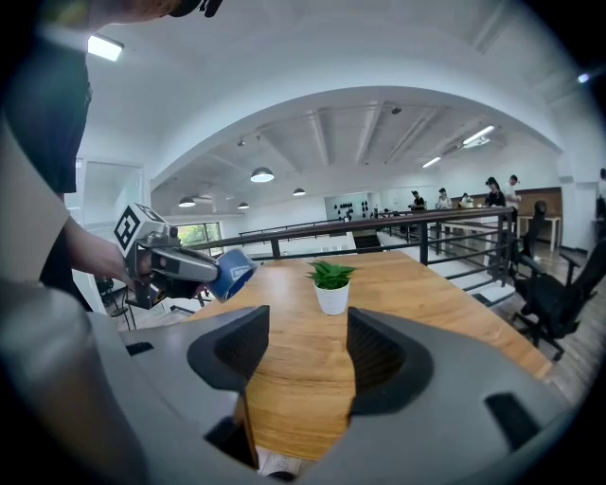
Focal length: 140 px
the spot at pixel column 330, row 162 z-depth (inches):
238.0
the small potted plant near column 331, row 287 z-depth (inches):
16.3
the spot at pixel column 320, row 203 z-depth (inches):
264.8
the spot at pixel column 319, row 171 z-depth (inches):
253.5
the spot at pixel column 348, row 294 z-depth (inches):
20.1
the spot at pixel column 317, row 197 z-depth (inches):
263.3
